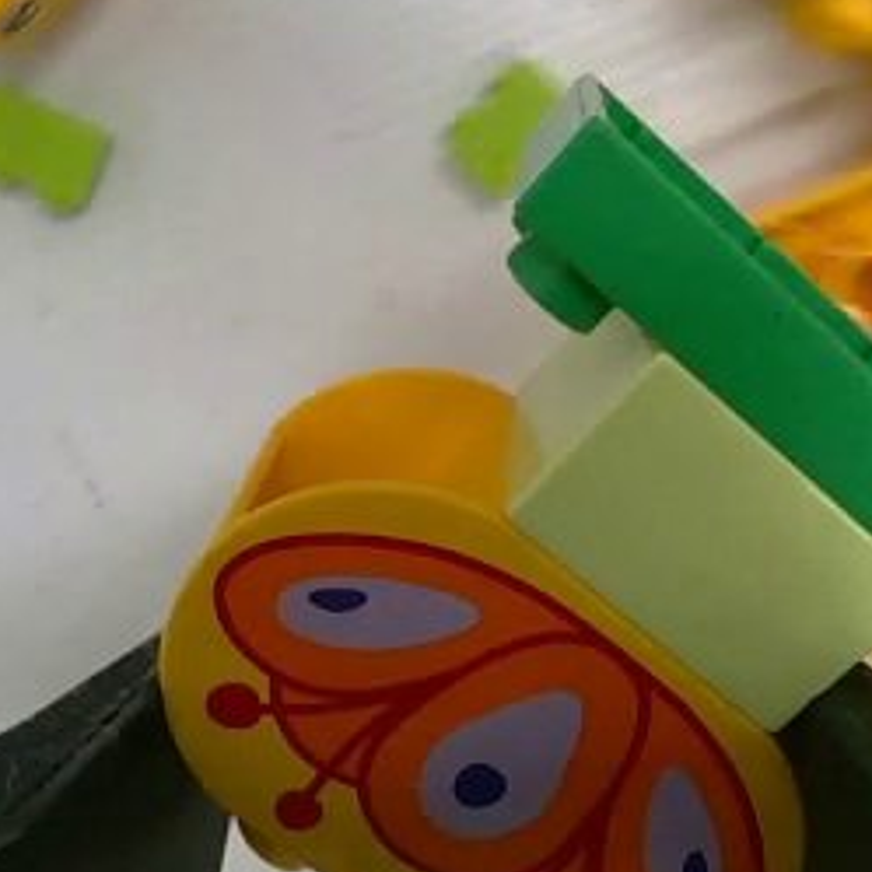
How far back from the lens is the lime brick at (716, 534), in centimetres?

11.0

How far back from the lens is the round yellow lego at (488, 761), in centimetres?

11.3

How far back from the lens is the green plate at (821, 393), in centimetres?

10.5

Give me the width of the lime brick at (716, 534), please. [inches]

0.7

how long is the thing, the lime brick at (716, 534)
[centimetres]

3.7

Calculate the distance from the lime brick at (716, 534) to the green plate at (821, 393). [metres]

0.014

